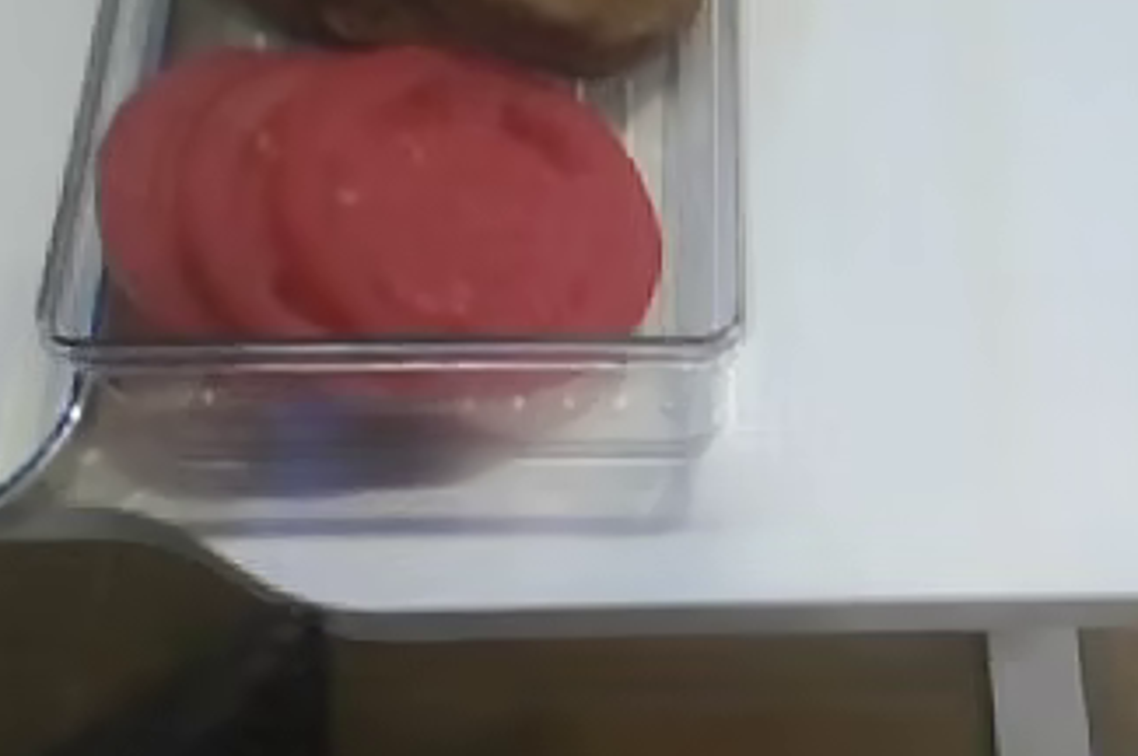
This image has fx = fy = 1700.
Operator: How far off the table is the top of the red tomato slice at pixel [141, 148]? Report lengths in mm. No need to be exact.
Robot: 49
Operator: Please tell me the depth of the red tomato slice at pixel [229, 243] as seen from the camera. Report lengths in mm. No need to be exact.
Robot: 335
